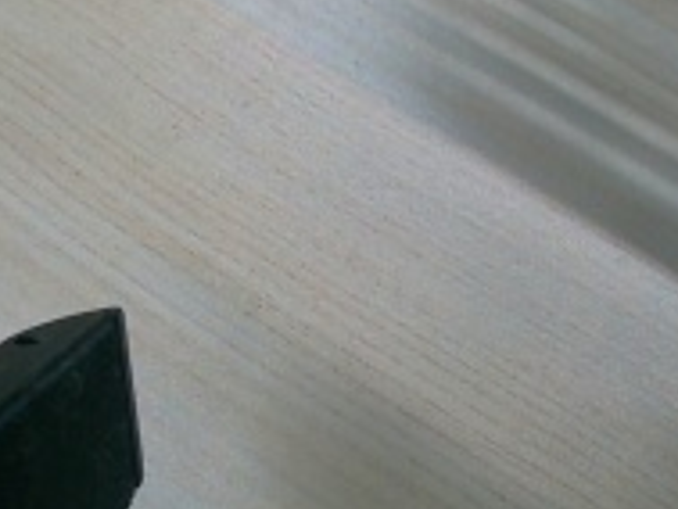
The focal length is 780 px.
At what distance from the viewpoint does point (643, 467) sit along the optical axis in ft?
0.379

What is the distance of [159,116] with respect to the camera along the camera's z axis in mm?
145

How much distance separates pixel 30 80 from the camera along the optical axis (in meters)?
0.151

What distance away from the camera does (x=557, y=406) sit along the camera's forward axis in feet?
0.394

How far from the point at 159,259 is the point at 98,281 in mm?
11

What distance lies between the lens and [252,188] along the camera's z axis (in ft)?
0.455

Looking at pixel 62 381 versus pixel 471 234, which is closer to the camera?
pixel 62 381

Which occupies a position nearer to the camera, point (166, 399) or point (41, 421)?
point (41, 421)

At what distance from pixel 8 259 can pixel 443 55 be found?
83 mm

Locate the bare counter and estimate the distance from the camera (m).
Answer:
(224, 181), 0.140 m

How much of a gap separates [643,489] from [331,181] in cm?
7.2

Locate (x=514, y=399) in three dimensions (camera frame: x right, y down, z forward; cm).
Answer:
(2.8, 2.3, 12.2)

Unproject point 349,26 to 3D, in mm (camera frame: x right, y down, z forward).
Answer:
(2, -41, 145)

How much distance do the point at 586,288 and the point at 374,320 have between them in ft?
0.116

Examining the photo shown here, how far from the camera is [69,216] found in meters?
0.142

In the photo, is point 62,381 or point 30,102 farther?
point 30,102

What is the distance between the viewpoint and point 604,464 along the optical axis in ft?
0.383

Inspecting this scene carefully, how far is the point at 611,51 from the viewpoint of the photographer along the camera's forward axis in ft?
0.445
